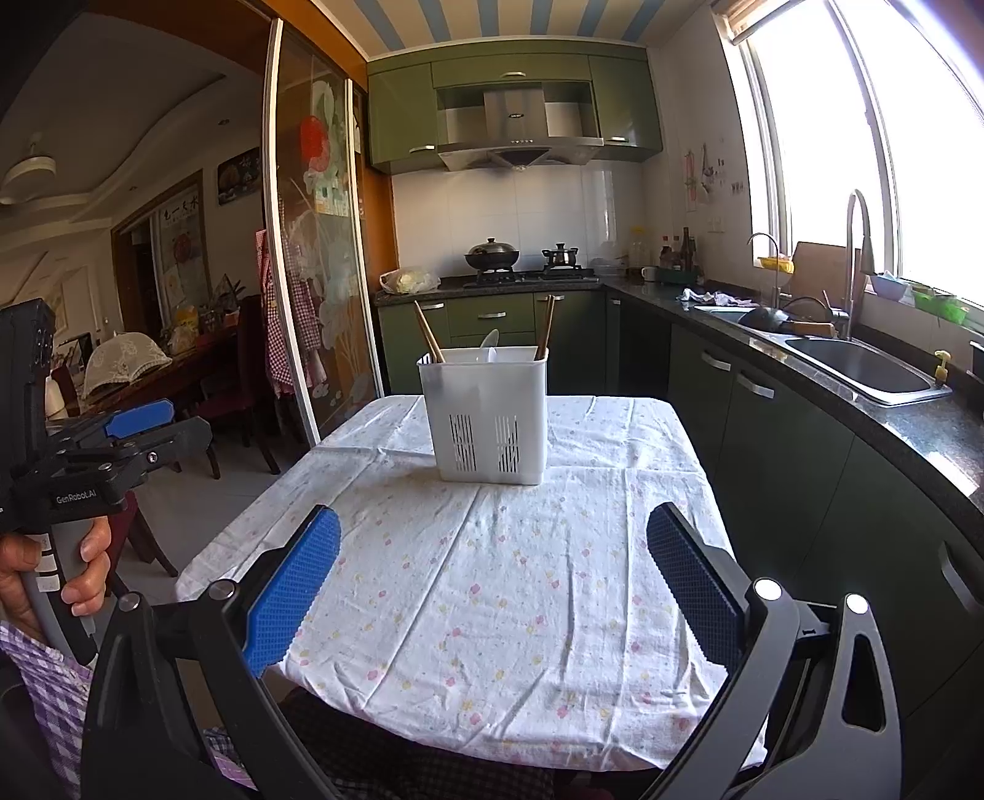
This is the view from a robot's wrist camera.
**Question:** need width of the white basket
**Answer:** 5.4 inches.

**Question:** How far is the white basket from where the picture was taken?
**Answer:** 16.5 inches.

